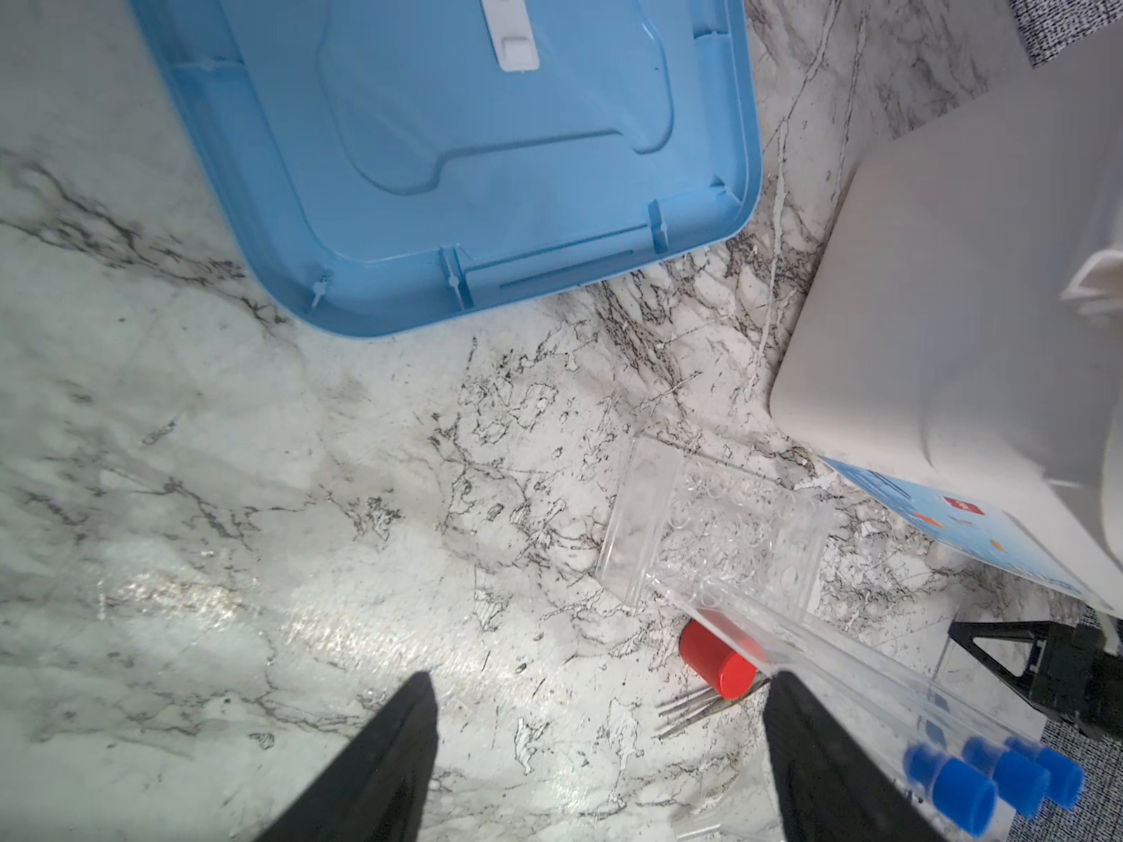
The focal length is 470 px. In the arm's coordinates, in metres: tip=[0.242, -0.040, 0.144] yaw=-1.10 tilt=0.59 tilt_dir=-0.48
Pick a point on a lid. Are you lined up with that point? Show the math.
Lid: pixel (432, 179)
Going straight down, the gripper lands at: (445, 513)
Error right in the image ≈ -0.001 m
Error up in the image ≈ 0.132 m
Image right, in the arm's axes = (cos(yaw), sin(yaw)) = (cos(-1.10), sin(-1.10)) = (0.454, -0.891)
Image up, in the arm's axes = (-sin(yaw), cos(yaw)) = (0.891, 0.454)
Move = error right · image right + error up · image up = -0.001 · (0.454, -0.891) + 0.132 · (0.891, 0.454) = (0.117, 0.061) m
Target = tip + move = (0.242, -0.040) + (0.117, 0.061) = (0.359, 0.021) m
Distance to move = √(0.117² + 0.061²) = 0.132 m
Lined up (within 0.02 m)? 0.132 ≥ 0.02, so no
